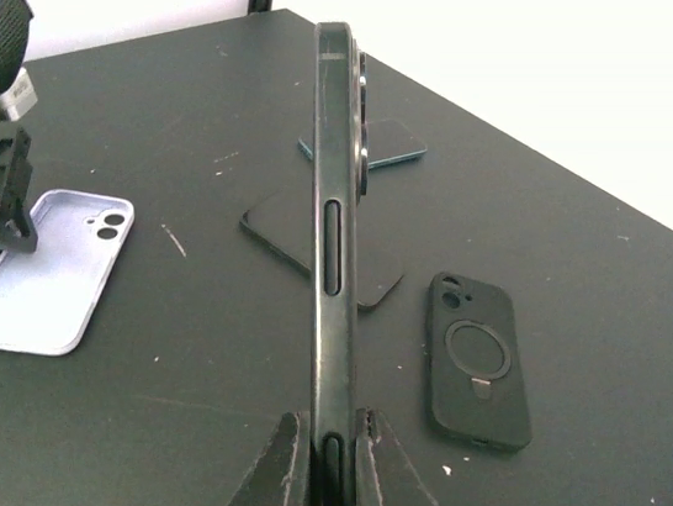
pixel x=213, y=248 observed depth - 0.407 m
lens-to-pixel x=160, y=43 distance - 0.640 m
pixel x=185, y=430 depth from viewpoint - 0.295 m
sensor-to-pixel x=488, y=468 distance - 0.327 m
depth of pixel x=32, y=491 - 0.250 m
distance from camera to pixel x=155, y=457 - 0.279 m
distance from camera to pixel x=471, y=501 - 0.307 m
